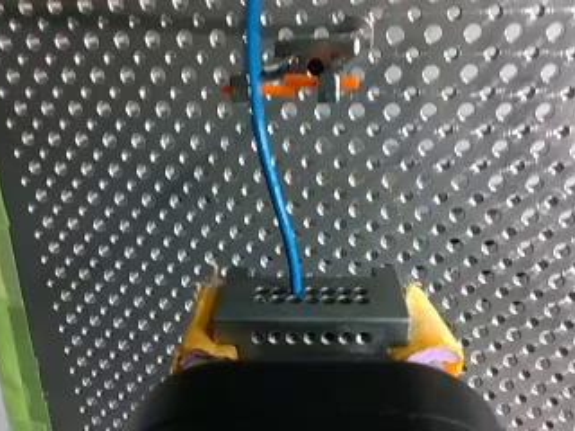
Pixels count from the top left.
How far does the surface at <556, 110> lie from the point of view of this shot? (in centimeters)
28.7

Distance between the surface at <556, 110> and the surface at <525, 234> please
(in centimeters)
7.3

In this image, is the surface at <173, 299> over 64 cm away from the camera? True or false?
False

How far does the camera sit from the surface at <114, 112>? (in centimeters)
34.7

